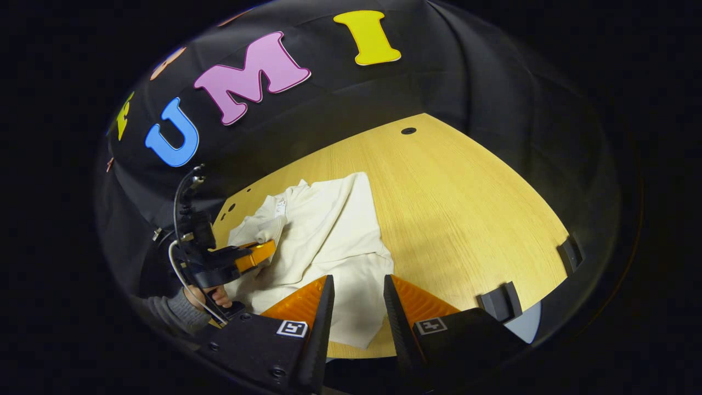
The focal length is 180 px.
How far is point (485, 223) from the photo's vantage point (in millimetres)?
226

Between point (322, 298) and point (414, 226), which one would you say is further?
point (414, 226)

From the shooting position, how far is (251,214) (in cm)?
57.7

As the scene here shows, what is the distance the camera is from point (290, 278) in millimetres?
287

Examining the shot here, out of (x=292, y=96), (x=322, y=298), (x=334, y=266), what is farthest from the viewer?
(x=292, y=96)

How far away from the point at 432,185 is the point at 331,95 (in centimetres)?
48.6

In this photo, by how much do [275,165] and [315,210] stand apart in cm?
43.3

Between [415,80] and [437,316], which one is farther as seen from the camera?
[415,80]

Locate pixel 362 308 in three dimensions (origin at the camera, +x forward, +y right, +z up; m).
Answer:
(0.210, 0.016, -0.175)

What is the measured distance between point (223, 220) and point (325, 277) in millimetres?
779

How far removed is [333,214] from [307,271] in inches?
5.57

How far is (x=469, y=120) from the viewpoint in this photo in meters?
0.539

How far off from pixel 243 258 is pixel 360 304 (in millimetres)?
186

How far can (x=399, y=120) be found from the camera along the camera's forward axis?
0.630 meters

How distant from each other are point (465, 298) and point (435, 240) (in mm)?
118

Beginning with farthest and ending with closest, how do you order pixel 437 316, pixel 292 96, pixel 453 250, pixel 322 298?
1. pixel 292 96
2. pixel 453 250
3. pixel 322 298
4. pixel 437 316

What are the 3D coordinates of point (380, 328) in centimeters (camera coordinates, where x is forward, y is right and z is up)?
(18.1, 4.1, -20.0)

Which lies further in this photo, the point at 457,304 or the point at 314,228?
the point at 314,228

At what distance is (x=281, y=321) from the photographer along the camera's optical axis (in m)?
0.070

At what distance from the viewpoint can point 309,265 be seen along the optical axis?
310 mm

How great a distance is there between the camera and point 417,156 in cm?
42.3

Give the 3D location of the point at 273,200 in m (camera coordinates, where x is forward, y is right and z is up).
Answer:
(0.545, -0.262, 0.006)

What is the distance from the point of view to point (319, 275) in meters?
0.287
